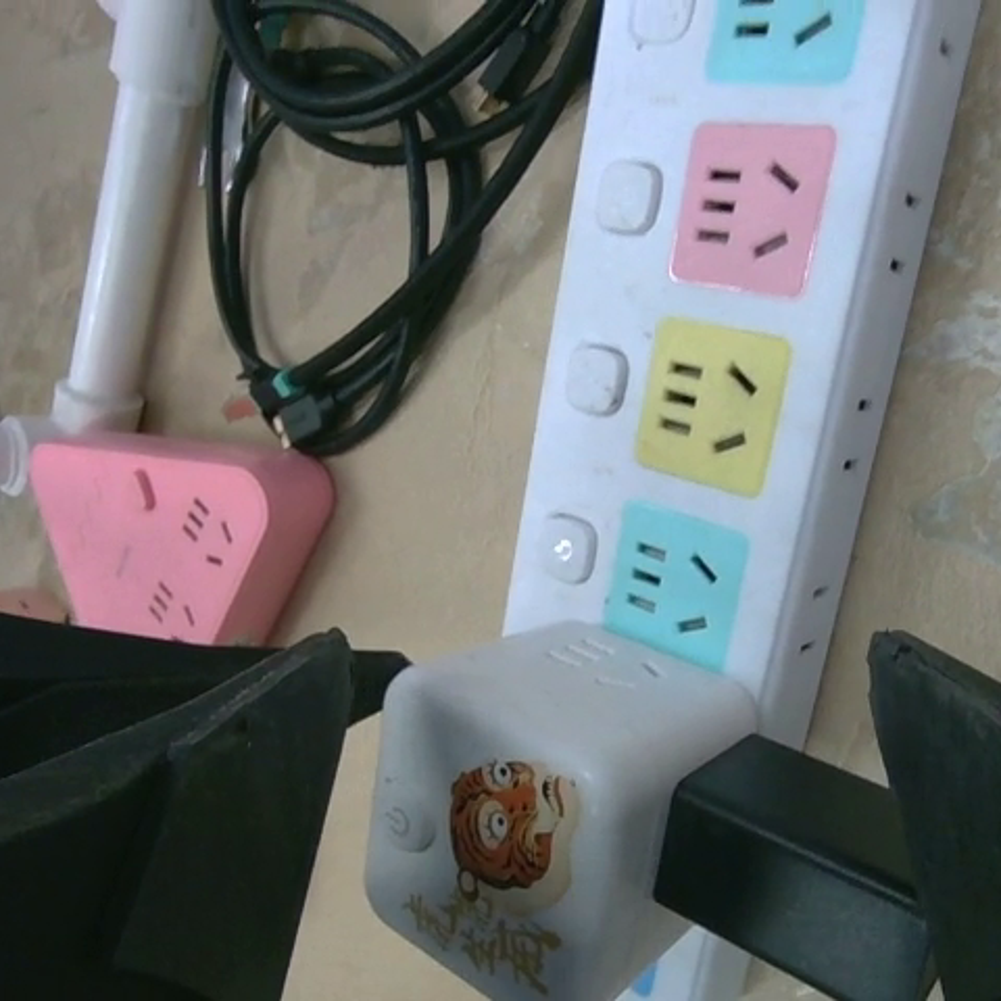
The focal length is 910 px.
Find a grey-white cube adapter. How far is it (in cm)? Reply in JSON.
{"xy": [547, 826], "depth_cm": 15.2}
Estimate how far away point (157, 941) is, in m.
0.085
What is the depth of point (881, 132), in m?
0.165
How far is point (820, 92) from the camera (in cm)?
17.2
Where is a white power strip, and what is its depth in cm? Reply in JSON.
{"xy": [722, 315], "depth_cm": 18.9}
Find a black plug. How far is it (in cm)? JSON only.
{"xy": [797, 853], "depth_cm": 14.5}
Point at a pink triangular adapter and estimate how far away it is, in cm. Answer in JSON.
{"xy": [169, 534], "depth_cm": 32.2}
